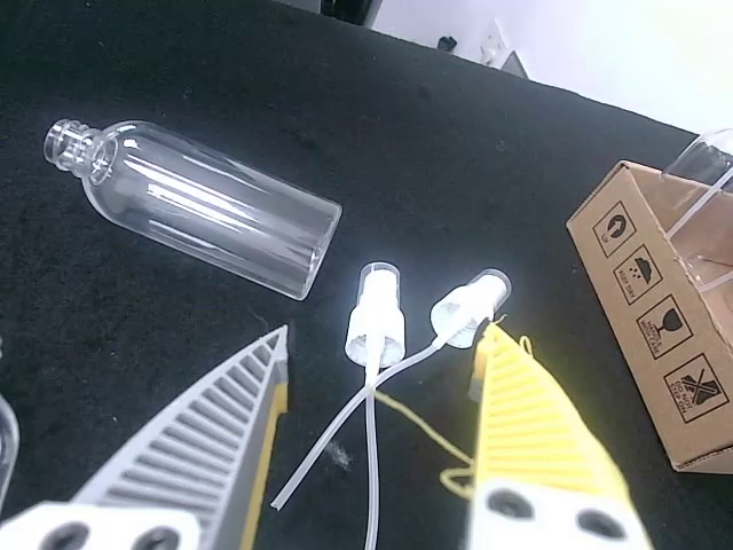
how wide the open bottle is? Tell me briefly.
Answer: Best guess: 0.044 m.
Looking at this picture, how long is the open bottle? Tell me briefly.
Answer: Probably 0.122 m.
